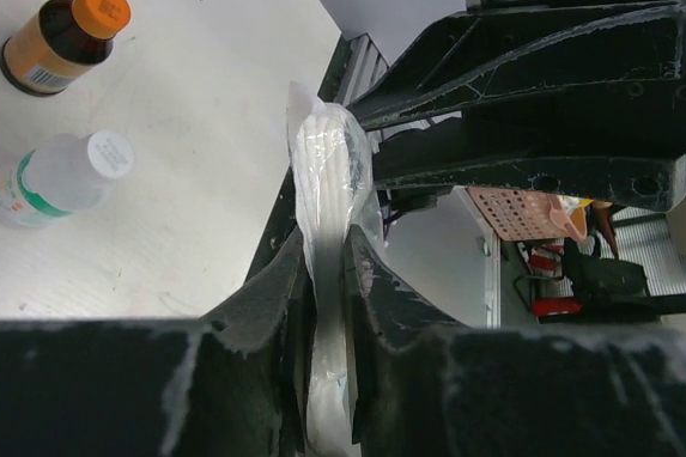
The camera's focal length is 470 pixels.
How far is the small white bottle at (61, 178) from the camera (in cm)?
26.0
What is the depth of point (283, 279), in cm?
9.6
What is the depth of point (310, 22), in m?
0.650
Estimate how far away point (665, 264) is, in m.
3.886
